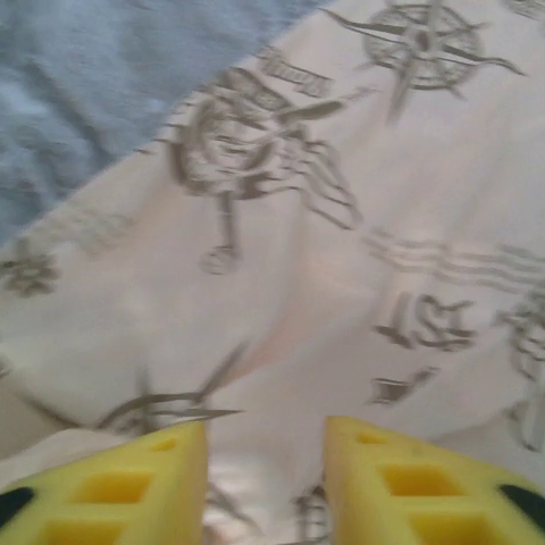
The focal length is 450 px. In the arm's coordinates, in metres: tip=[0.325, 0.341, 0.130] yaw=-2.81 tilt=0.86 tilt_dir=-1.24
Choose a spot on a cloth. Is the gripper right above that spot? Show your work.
Cloth: at (367, 227)
Where the gripper would land: (268, 455)
Offset right in the picture ≈ 0.053 m
Offset up in the picture ≈ 0.107 m
Picture right, in the arm's axes = (cos(yaw), sin(yaw)) = (cos(-2.81), sin(-2.81)) = (-0.946, -0.326)
Picture up, in the arm's axes = (-sin(yaw), cos(yaw)) = (0.326, -0.946)
Move = offset right * picture right + offset up * picture up = 0.053 * (-0.946, -0.326) + 0.107 * (0.326, -0.946) = (-0.015, -0.118) m
New position = tip + move = (0.325, 0.341) + (-0.015, -0.118) = (0.310, 0.223) m
Distance to move = sqrt((-0.015)^2 + (-0.118)^2) = 0.119 m
Lined up (within 0.02 m)? 0.119 >= 0.02, so no
